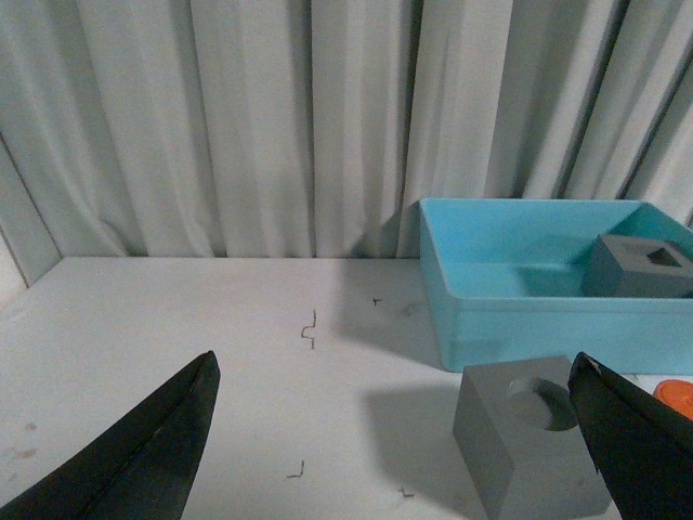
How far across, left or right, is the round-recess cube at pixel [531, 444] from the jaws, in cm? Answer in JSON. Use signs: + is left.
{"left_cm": -11.5}
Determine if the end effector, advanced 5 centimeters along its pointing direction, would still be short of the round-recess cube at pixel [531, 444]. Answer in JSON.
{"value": true}
